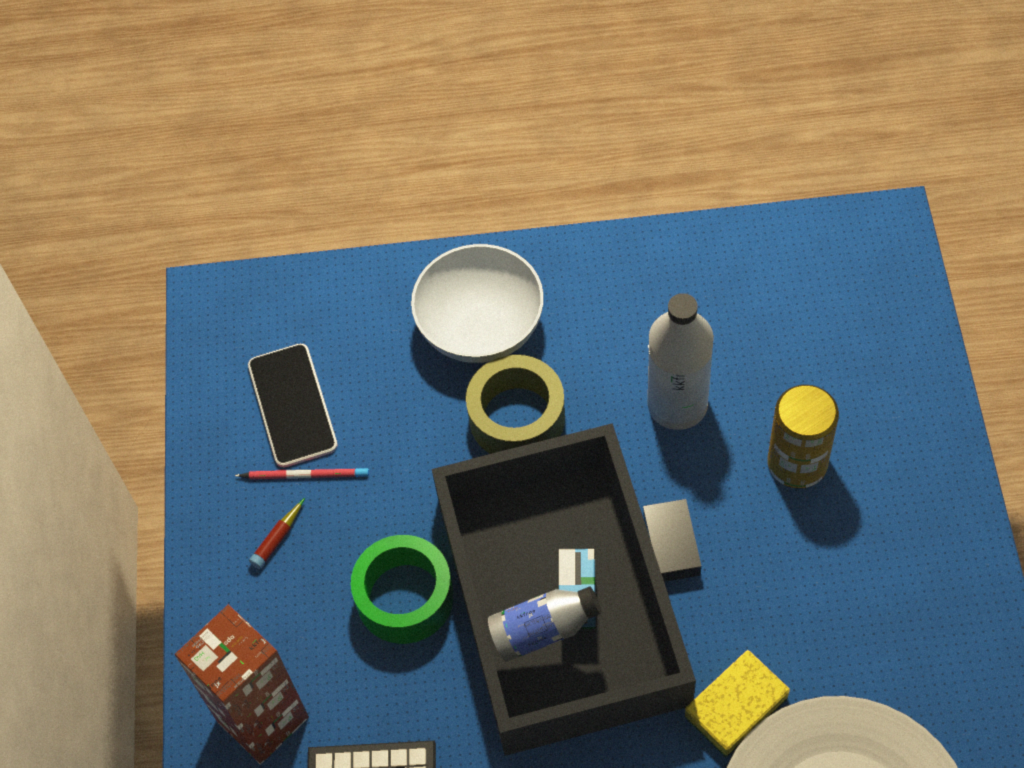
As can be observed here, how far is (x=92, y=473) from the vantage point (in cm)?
242.1

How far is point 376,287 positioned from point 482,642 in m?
0.500

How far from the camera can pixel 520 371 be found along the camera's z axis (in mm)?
1964

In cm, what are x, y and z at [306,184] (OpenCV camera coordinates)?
(-34.5, -33.5, 295.7)

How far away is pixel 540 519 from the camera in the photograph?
1.914 metres

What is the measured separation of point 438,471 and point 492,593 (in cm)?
14.2

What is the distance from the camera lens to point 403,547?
1859mm

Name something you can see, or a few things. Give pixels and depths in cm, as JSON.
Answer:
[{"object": "bowl", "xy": [477, 302], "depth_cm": 205.3}, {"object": "box", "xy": [243, 683], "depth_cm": 164.1}]

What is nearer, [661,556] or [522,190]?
[661,556]

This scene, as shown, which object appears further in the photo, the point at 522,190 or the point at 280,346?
the point at 522,190

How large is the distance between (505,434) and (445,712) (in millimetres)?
307

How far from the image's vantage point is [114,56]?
10.229 feet

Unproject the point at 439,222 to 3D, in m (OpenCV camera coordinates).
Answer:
(-0.120, -0.266, 2.903)

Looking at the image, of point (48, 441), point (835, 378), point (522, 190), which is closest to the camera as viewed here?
point (835, 378)

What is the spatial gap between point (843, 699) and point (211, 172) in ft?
5.306

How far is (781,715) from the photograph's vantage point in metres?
1.774

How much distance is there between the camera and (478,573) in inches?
74.29

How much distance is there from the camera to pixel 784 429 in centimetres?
182.1
